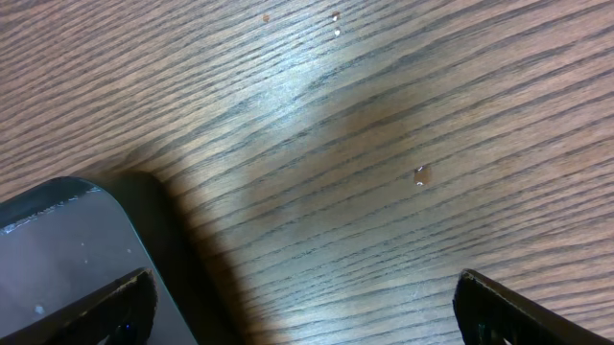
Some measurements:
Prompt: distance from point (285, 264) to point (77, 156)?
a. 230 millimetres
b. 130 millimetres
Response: b. 130 millimetres

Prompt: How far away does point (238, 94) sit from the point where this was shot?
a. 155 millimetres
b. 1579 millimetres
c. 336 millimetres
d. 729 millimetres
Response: a. 155 millimetres

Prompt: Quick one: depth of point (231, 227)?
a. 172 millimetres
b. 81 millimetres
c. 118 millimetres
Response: a. 172 millimetres

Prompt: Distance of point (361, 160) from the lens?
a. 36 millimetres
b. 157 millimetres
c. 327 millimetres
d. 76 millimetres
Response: b. 157 millimetres

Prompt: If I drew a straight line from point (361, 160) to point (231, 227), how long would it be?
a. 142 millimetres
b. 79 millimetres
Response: b. 79 millimetres

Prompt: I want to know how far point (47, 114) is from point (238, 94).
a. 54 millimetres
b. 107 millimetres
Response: b. 107 millimetres

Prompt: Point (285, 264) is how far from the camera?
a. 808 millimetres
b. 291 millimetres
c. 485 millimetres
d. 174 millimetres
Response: d. 174 millimetres

